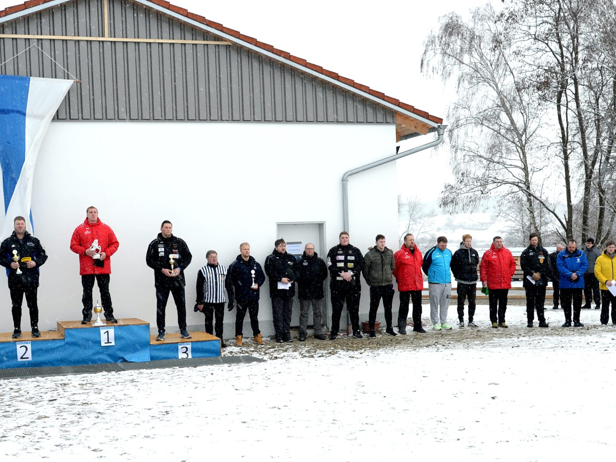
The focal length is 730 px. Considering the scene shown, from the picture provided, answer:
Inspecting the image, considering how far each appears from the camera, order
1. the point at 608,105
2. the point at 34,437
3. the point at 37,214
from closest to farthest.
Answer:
the point at 34,437 < the point at 37,214 < the point at 608,105

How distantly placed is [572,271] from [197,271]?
274 inches

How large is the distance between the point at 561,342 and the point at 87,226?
23.1ft

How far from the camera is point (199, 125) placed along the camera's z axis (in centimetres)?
1176

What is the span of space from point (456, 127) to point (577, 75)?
14.6 ft

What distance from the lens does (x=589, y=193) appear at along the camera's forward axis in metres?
27.9

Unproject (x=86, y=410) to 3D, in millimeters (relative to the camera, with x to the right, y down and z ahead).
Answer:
(-2063, 1665, 6654)

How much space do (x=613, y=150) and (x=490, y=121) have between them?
439 centimetres

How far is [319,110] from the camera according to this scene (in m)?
12.4

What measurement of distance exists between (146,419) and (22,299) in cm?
533

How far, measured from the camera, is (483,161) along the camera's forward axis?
27.7 metres

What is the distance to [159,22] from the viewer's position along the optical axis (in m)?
11.6

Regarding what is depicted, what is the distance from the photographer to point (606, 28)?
25.0m

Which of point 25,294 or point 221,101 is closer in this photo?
point 25,294

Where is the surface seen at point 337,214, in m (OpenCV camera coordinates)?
(0.49, -0.28, 12.55)

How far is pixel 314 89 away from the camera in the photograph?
1241 centimetres

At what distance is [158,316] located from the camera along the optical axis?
33.9ft

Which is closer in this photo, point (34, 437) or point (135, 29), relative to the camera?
point (34, 437)

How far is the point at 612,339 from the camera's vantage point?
10.9 metres

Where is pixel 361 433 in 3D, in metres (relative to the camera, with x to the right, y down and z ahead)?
(0.41, 1.55, 5.62)

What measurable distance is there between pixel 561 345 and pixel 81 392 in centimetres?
661

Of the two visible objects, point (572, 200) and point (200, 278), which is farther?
point (572, 200)

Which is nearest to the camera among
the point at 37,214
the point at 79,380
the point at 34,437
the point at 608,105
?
the point at 34,437
